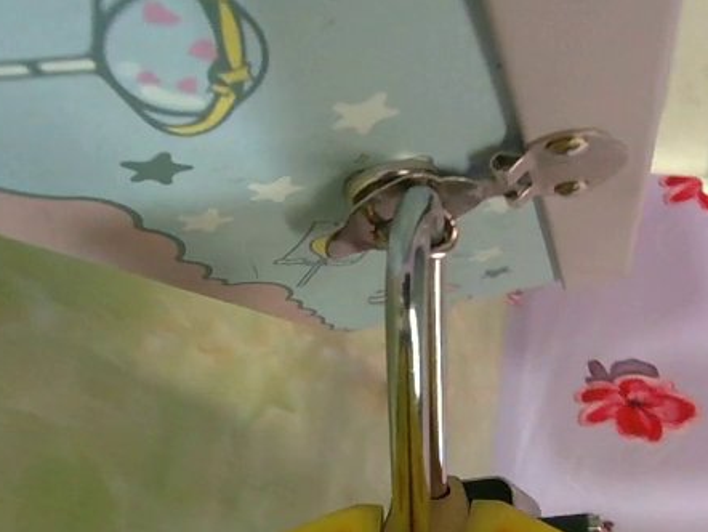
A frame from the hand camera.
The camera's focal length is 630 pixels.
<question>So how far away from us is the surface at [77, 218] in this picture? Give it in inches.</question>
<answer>Approx. 3.0 in.</answer>
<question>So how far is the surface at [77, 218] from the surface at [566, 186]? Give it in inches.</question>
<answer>Approx. 2.3 in.</answer>
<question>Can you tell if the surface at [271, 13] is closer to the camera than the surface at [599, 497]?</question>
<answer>Yes.</answer>
